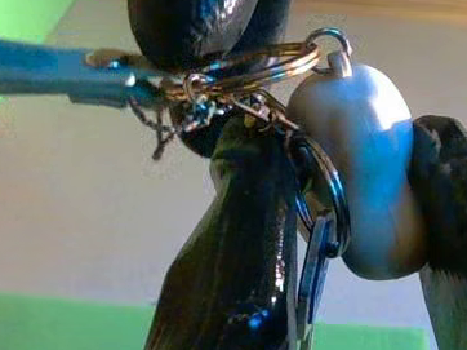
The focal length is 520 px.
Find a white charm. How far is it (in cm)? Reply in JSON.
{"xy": [350, 107], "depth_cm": 8.7}
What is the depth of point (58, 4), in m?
0.932
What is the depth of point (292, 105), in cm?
9.3
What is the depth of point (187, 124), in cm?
8.5
